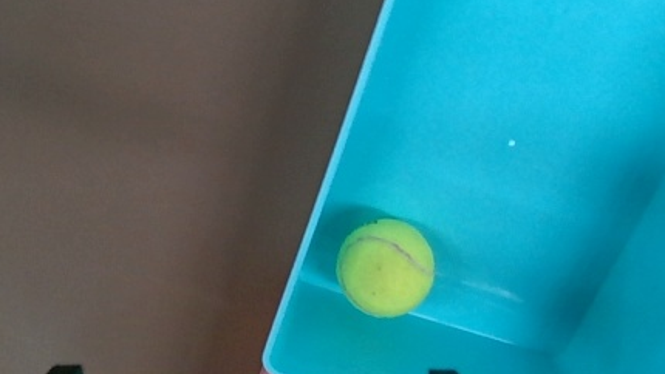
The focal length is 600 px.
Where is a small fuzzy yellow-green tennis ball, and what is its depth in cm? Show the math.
Location: (384, 257)
Endpoints: (337, 268), (433, 268)
Apparent span = 433 − 337 = 96 px
Real span ≈ 6.1 cm
Distance from the camera = focal length × real span ÷ apparent span = 600 × 6.1 ÷ 96 = 38.1 cm
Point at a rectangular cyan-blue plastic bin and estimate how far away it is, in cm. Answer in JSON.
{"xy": [569, 110], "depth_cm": 38.1}
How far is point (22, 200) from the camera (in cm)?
43.6
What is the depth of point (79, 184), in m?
0.428
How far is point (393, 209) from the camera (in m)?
0.416
